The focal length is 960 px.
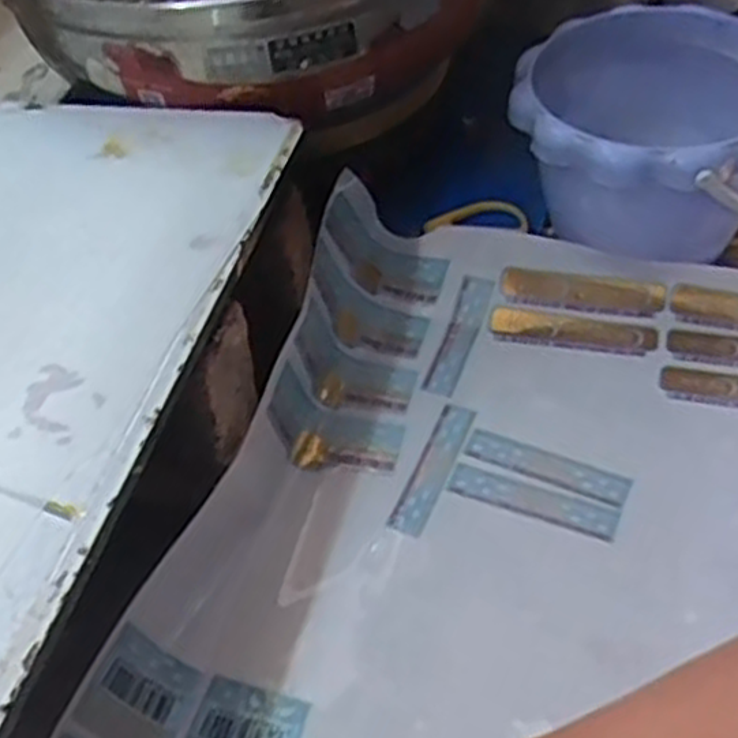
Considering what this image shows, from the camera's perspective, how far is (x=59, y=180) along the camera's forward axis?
48.1 cm

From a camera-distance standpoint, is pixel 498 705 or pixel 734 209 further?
pixel 734 209

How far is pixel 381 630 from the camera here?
17.45 inches

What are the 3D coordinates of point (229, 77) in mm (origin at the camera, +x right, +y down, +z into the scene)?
(-71, -148, 479)

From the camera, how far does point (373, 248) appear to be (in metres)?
0.59

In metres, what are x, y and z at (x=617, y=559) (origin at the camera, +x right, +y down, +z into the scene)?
(0.116, 0.089, 0.461)

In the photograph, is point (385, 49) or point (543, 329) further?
point (543, 329)

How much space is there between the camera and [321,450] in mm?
513

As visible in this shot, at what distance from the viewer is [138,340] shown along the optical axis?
400 millimetres

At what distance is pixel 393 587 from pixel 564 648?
8.1 cm

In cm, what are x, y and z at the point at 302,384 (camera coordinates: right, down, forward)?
(-3.6, 0.8, 51.6)

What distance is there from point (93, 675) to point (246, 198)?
21.9cm

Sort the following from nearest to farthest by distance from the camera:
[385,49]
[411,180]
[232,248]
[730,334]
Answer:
[232,248], [385,49], [730,334], [411,180]

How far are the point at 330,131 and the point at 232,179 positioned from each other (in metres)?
0.10

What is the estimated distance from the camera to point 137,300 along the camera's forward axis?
0.42 m

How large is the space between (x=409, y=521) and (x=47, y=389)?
19.2 centimetres

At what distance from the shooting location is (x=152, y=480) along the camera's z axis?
1.582ft

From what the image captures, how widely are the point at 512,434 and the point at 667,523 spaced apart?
89mm

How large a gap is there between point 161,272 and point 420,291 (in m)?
0.20

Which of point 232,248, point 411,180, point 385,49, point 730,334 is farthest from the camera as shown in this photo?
point 411,180

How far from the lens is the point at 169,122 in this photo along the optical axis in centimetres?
49.5

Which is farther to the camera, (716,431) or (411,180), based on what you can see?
(411,180)

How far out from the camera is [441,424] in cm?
52.3
